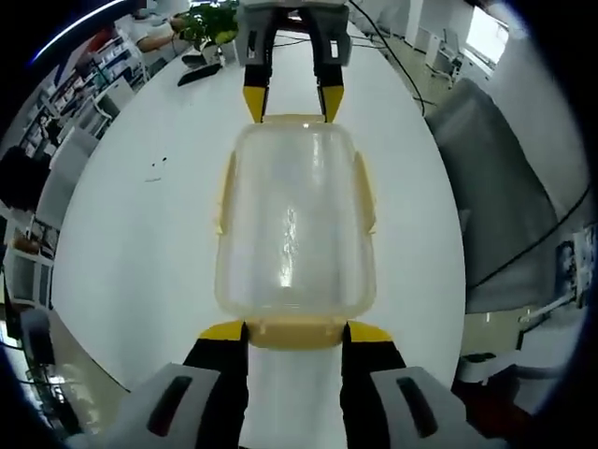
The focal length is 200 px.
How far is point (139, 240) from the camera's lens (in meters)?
0.280

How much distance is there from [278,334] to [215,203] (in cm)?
24.2

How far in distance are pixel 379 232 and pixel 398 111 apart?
312 millimetres

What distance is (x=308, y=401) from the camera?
7.44 inches

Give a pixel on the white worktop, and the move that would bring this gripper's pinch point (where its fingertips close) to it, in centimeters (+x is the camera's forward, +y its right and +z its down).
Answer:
[141,224], offset (16.6, -29.2, -6.4)

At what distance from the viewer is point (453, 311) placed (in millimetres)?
210

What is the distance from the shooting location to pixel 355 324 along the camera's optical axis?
0.329 ft

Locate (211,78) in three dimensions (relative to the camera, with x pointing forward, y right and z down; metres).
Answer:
(0.462, -0.282, -0.512)

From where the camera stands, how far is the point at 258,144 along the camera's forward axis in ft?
0.566

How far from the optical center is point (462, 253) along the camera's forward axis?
0.238 m

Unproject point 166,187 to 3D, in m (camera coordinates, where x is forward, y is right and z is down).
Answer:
(0.312, -0.248, -0.085)

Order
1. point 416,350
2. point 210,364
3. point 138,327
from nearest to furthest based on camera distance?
1. point 210,364
2. point 416,350
3. point 138,327

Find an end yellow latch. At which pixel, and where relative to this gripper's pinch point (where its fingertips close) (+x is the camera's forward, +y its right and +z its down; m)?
[297,333], offset (-0.018, 0.003, 0.009)

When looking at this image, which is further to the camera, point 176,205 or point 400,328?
point 176,205

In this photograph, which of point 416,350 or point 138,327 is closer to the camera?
point 416,350

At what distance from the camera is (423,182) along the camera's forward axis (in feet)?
0.924

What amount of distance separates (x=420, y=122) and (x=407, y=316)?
40.9cm

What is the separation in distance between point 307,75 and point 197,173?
39.4 cm

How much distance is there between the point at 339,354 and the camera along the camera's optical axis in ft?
0.690
